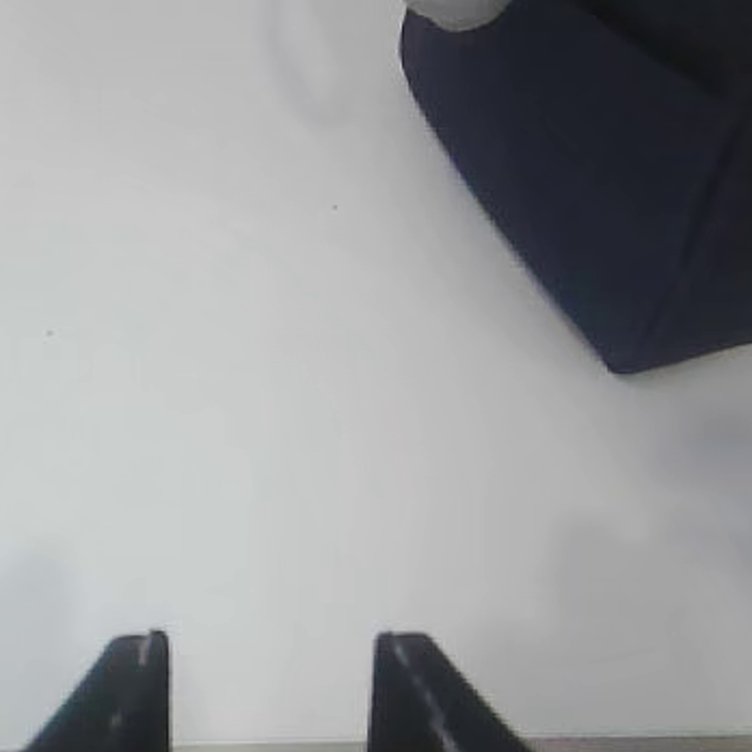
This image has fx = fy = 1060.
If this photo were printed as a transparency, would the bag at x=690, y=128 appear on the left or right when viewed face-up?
right
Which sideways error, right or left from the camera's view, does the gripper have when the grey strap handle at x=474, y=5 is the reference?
left
